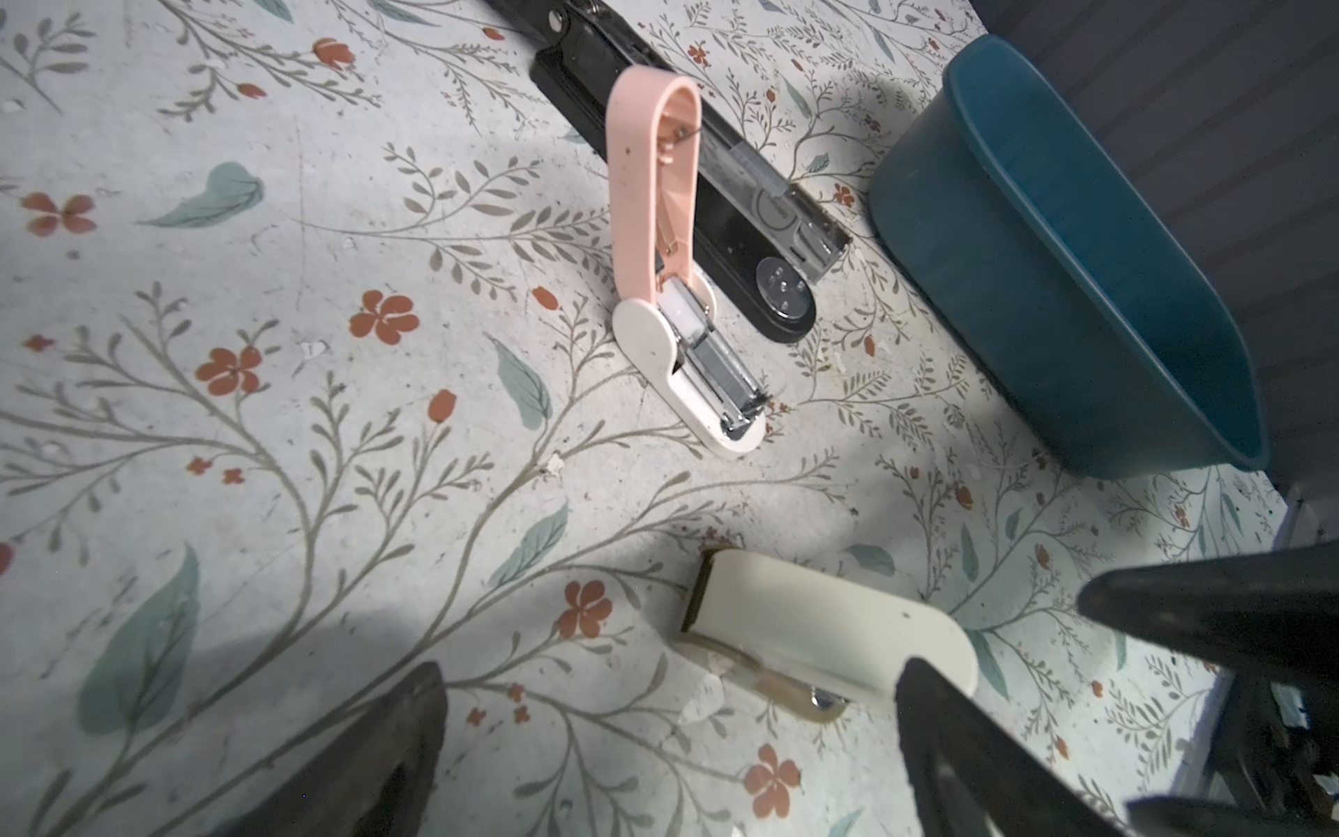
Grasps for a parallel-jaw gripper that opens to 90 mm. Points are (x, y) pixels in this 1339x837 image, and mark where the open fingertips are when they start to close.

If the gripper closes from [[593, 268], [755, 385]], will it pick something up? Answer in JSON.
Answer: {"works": false, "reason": "too_narrow"}

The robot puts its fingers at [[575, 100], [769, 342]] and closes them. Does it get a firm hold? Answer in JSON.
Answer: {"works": true}

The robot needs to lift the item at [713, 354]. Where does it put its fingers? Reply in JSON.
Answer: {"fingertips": [[556, 153], [761, 314]]}

